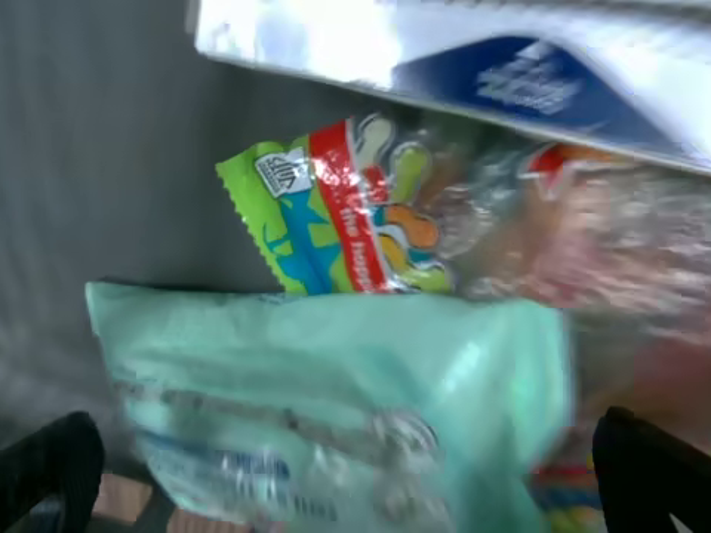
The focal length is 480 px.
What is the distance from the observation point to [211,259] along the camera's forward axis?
135 millimetres

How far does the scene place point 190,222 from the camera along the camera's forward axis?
0.131 m

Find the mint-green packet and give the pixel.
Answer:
[336,400]

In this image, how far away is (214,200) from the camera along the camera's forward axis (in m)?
0.126

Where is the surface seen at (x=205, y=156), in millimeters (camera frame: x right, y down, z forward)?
(-38, -28, 121)

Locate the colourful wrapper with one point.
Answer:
(342,208)

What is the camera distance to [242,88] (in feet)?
0.364

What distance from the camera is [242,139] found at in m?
0.117

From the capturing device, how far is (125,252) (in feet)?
0.460

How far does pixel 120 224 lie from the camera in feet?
0.446

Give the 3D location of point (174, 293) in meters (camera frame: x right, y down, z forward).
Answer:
(-0.052, 0.008, 0.136)

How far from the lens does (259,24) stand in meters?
0.083

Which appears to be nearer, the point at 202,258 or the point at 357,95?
the point at 357,95

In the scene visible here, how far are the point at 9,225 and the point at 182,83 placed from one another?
3.09 inches

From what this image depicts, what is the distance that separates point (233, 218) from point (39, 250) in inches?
2.72

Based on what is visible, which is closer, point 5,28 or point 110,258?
point 5,28

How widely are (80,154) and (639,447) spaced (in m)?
0.144

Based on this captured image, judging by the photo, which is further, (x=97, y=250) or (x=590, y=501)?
(x=97, y=250)

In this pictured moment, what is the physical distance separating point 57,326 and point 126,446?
0.048 m
